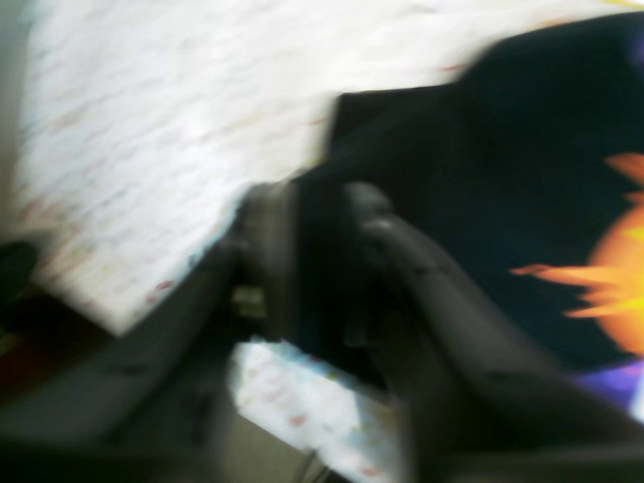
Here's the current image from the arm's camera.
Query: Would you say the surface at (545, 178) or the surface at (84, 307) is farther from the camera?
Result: That's the surface at (84, 307).
